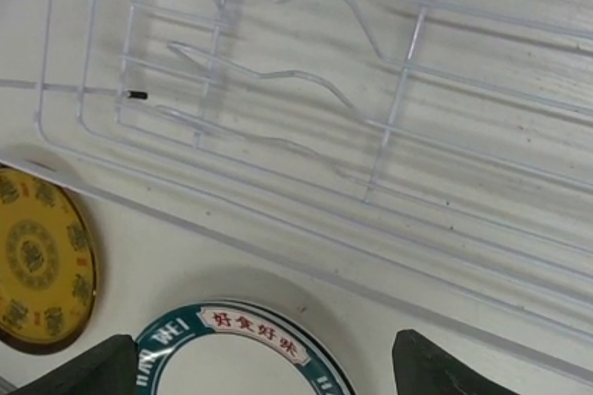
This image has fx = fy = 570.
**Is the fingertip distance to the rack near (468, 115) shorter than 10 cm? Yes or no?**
no

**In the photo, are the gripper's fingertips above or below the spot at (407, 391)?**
above

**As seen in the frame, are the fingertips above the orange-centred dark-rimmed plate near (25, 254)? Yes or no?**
no

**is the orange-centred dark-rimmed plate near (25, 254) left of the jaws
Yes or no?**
yes

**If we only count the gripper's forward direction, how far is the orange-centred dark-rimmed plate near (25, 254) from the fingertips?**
8.4 in

